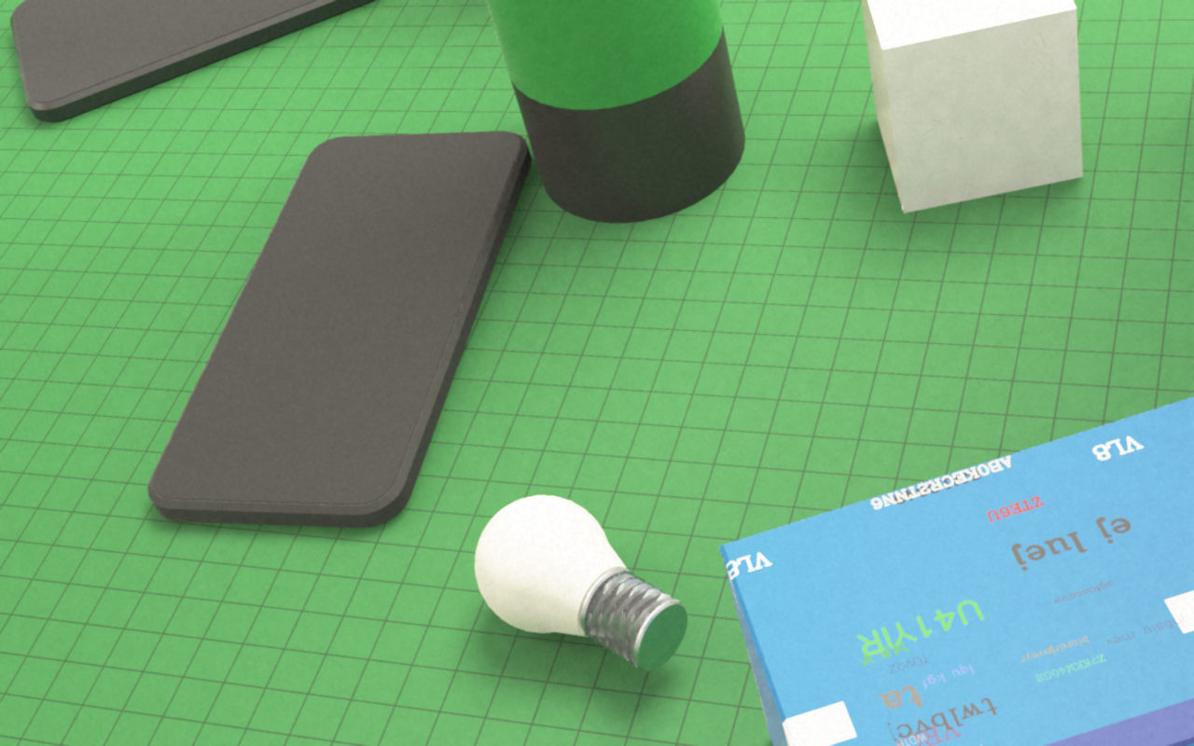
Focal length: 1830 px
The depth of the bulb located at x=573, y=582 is 15 in.
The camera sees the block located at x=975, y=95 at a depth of 18 in.
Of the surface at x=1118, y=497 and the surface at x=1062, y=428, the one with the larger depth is the surface at x=1062, y=428.
